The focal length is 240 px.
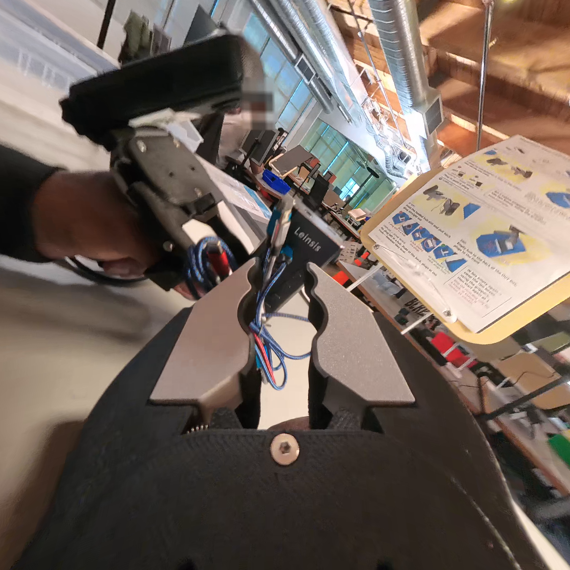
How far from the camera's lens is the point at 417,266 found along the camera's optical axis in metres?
0.484

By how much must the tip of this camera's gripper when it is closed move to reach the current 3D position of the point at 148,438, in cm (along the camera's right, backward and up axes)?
(-3.0, 9.8, -4.9)

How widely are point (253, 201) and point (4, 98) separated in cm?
53.8

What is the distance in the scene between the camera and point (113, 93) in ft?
0.437

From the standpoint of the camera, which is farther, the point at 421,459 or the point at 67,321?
the point at 67,321

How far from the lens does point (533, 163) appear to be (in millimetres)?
493

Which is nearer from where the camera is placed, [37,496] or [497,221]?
[37,496]

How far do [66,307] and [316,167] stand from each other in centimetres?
480.4

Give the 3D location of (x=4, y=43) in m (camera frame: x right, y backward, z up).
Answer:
(-0.344, -0.294, 0.297)

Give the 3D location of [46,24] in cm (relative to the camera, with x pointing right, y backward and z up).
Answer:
(-41.4, -41.5, 45.1)

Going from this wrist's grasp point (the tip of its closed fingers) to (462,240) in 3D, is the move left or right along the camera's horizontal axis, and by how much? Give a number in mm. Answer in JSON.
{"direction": "right", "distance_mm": 339}

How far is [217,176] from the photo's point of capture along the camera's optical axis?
71.9 centimetres

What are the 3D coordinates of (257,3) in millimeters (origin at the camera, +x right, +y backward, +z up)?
(-537, -4625, 5446)

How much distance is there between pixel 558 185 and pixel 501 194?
10.3cm

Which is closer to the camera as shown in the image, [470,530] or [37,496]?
[470,530]

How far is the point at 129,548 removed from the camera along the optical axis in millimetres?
38

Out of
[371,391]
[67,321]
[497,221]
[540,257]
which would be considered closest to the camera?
[371,391]

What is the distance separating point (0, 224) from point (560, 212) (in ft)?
2.346

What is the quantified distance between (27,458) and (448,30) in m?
4.705

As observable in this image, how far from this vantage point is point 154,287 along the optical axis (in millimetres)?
263

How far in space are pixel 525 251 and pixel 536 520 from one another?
0.480m

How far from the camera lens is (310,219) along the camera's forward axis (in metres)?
0.170

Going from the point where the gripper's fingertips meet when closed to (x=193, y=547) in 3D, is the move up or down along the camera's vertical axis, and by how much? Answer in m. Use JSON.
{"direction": "down", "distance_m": 0.056}

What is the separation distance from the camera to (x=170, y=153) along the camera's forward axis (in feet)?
0.557

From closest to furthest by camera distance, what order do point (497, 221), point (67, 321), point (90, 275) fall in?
1. point (67, 321)
2. point (90, 275)
3. point (497, 221)

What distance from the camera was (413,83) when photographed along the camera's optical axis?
10.561ft

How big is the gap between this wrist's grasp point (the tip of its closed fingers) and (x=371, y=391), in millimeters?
100
